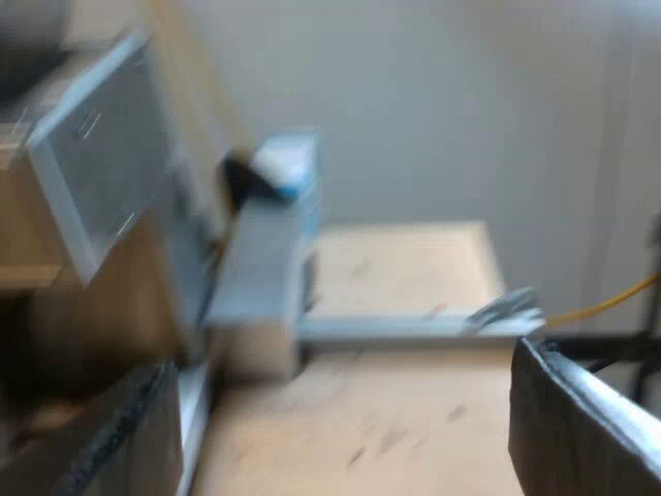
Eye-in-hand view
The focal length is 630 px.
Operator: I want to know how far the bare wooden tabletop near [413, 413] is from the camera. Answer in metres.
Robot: 0.577 metres.
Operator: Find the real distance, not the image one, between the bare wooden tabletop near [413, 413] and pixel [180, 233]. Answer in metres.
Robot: Around 0.265 metres, point to point.
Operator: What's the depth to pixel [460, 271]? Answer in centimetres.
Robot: I'd say 76.5 centimetres.
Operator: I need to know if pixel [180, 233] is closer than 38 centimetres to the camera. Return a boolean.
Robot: false
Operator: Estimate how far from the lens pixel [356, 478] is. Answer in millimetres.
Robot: I'd estimate 521 millimetres.
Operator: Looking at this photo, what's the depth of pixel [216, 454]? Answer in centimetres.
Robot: The depth is 55.6 centimetres.
